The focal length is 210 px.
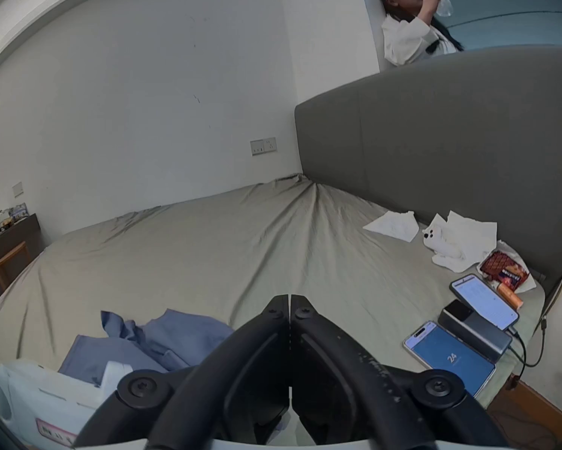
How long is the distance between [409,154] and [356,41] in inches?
21.88

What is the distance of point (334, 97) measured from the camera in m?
0.82

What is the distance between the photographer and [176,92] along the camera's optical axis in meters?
1.09

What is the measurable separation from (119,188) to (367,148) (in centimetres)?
150.6

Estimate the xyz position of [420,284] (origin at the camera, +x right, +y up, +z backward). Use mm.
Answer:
(289, -133, -375)

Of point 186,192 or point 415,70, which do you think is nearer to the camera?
point 415,70

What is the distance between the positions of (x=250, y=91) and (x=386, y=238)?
124.8 centimetres

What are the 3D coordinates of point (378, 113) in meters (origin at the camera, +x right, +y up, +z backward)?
(0.328, 0.371, -0.606)

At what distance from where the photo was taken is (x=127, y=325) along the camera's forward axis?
350 mm

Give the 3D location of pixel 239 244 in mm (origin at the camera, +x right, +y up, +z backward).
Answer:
(-136, -63, -687)

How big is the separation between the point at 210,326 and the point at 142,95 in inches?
56.37

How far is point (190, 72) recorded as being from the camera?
1068 mm

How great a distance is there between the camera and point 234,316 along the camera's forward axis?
1.317ft

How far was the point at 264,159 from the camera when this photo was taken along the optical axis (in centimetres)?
141.7

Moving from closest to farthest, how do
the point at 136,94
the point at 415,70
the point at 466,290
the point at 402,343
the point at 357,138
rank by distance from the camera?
the point at 402,343 < the point at 466,290 < the point at 415,70 < the point at 357,138 < the point at 136,94

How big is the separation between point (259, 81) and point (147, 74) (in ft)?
2.55

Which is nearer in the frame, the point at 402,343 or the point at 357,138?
the point at 402,343

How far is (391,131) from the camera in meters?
0.58

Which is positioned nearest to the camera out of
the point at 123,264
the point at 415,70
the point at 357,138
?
the point at 415,70

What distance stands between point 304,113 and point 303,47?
45.3 centimetres

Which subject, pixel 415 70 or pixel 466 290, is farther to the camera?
pixel 415 70

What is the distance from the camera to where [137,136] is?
1114 millimetres

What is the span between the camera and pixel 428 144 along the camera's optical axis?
46.1 centimetres
